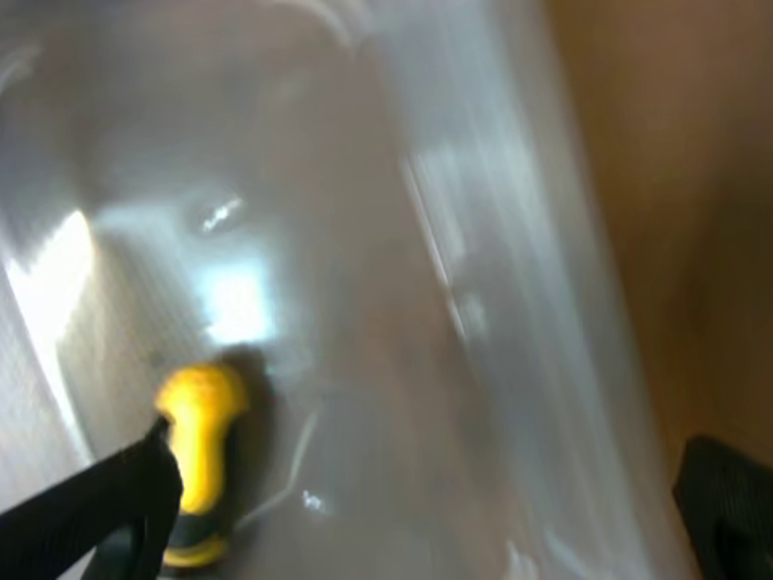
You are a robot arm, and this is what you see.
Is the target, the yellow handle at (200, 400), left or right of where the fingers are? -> left
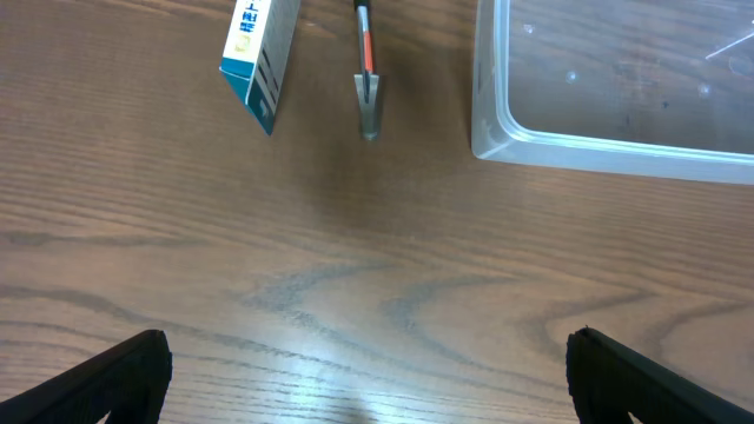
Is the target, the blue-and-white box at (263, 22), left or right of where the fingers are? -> left
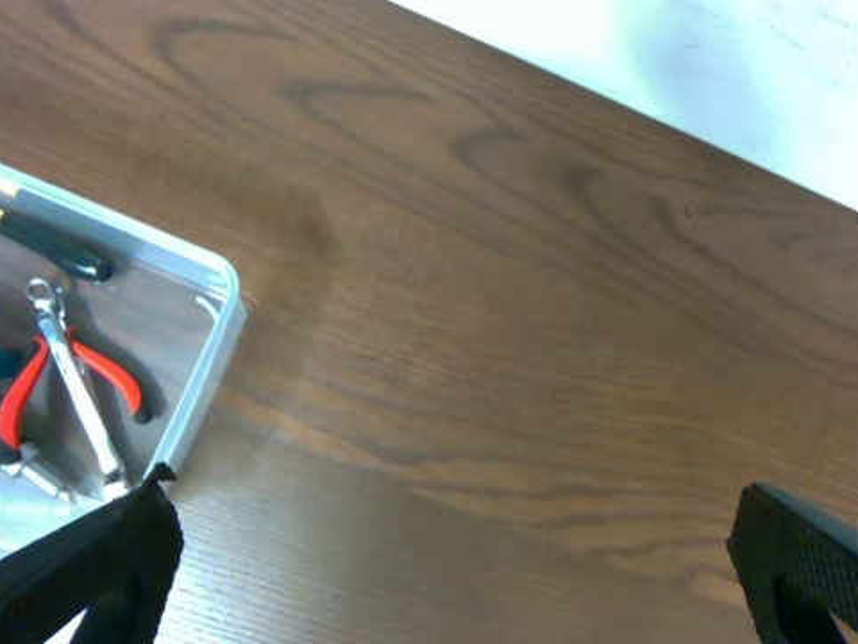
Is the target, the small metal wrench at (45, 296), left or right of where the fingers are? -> left
